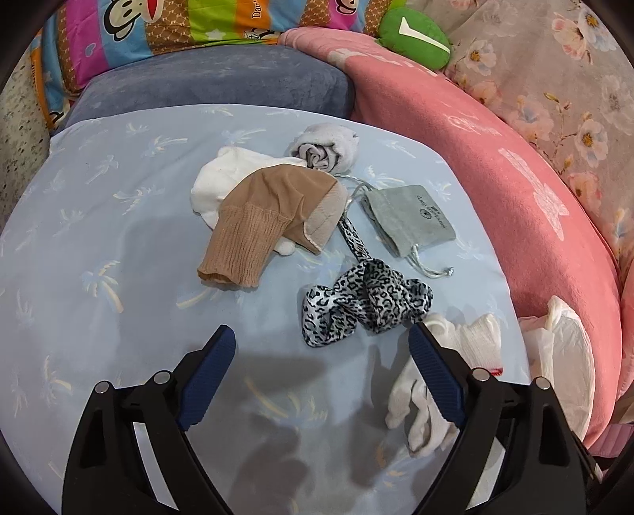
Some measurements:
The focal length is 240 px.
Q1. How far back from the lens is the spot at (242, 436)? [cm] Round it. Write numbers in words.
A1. Eleven centimetres

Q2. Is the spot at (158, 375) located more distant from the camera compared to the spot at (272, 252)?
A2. No

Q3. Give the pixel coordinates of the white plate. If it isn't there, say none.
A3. none

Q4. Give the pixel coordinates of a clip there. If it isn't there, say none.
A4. none

